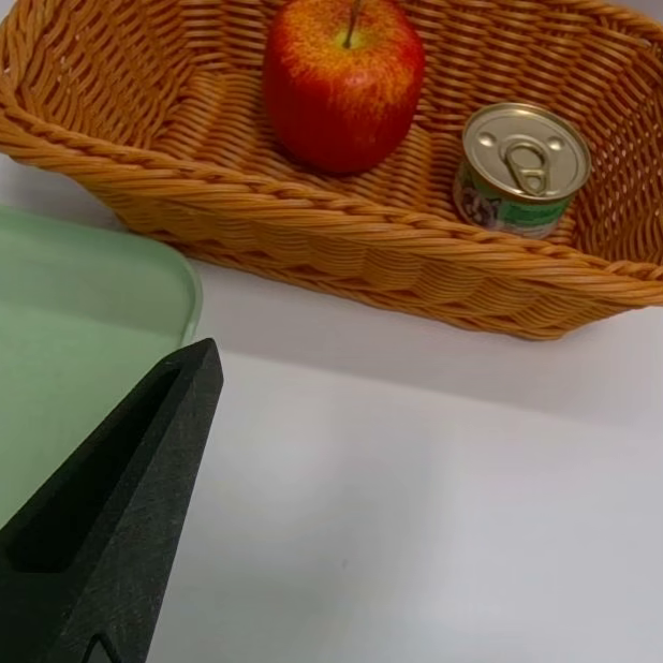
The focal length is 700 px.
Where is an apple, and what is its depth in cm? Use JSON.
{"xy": [341, 52], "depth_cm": 31.2}
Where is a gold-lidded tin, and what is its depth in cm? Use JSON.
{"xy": [528, 159], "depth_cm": 35.1}
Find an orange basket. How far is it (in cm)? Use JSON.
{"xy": [113, 94], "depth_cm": 31.7}
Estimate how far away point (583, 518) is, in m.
0.309
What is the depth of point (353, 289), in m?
0.334
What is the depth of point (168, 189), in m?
0.242
